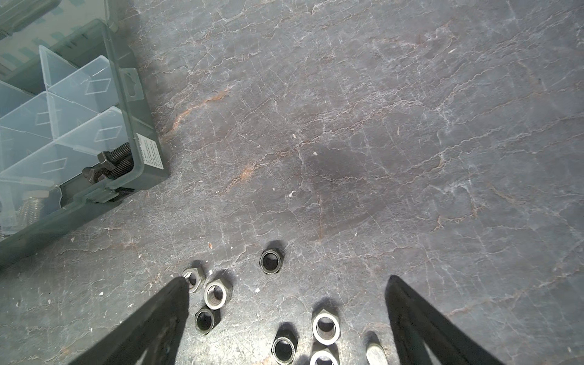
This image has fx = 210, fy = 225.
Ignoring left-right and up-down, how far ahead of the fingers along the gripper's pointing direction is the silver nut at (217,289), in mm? I'd say 74 mm.
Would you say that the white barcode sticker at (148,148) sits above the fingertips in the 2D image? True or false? True.
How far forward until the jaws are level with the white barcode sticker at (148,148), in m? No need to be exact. Roughly 0.15 m ahead of the tips.
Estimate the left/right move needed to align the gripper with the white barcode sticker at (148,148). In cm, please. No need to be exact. Roughly 15 cm to the left.
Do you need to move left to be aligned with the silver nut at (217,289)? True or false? True
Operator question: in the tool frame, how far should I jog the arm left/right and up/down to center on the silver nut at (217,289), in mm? The gripper should go 67 mm to the left and 102 mm down.
